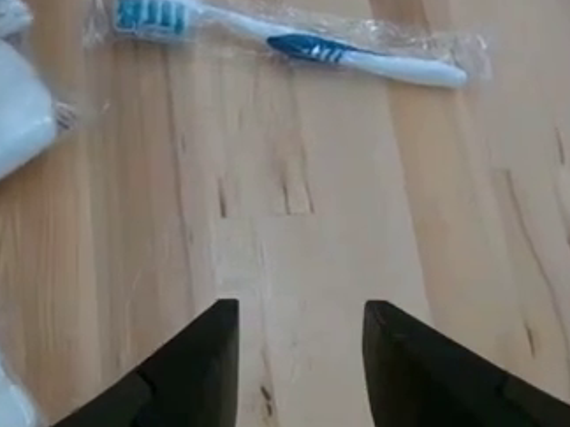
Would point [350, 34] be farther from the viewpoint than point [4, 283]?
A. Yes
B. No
A.
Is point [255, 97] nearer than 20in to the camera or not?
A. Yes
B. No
A.
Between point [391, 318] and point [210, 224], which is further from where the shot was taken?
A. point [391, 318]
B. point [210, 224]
B.
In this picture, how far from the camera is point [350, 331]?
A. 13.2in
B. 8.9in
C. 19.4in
B.
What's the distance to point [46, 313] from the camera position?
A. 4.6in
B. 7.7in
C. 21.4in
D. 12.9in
B.
